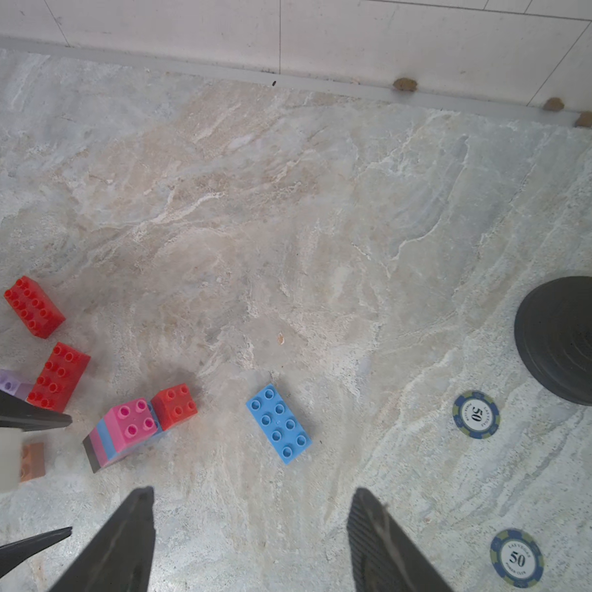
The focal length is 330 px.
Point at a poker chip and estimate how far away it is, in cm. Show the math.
Location: (474, 408)
Opposite edges: (458, 426), (494, 403)
Apparent span = √((494 - 458)² + (426 - 403)²) = 43 px
Real span ≈ 4.1 cm
Depth = focal length · real span / apparent span = 330 · 4.1 / 43 = 31.5 cm
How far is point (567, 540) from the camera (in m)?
0.283
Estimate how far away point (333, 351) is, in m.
0.343
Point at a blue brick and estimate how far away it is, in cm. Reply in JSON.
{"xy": [286, 436], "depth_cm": 30.9}
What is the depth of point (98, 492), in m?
0.333
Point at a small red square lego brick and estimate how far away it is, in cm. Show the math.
Location: (27, 299)
Opposite edges: (15, 284), (52, 331)
Apparent span = √((52 - 15)² + (331 - 284)²) = 60 px
Real span ≈ 7.0 cm
Depth = focal length · real span / apparent span = 330 · 7.0 / 60 = 38.5 cm
